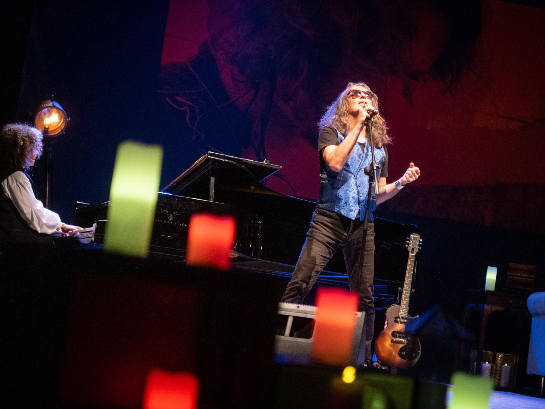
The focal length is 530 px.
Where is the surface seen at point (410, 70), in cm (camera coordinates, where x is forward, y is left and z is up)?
(534, -140, 136)

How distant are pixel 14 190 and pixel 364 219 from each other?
2.45m

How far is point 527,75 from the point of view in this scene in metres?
5.53

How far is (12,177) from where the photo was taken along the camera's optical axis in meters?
3.68

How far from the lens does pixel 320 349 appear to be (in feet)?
5.52

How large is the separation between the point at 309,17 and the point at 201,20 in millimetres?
1051

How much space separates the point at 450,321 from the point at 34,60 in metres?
4.44

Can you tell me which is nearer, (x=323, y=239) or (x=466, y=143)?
(x=323, y=239)

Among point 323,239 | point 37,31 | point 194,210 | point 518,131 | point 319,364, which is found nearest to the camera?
point 319,364

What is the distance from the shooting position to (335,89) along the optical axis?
518 centimetres

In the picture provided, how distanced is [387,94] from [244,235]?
2.49 metres

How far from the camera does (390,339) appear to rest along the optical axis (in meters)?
3.76

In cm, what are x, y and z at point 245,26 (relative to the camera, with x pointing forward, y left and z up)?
(502, 26, 170)

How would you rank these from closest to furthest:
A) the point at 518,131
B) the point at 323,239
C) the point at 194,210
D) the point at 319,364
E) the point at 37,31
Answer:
the point at 319,364 < the point at 323,239 < the point at 194,210 < the point at 37,31 < the point at 518,131

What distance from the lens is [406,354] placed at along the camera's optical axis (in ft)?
12.2

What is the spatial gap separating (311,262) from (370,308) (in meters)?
0.40

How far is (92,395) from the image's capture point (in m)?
1.02

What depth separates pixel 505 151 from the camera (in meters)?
5.46

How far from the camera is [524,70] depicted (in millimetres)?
5527

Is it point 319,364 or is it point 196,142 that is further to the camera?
point 196,142

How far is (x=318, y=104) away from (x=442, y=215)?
1.68 meters

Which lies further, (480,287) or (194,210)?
(480,287)

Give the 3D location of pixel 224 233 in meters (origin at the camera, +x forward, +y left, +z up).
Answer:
(3.47, 0.32, -0.19)
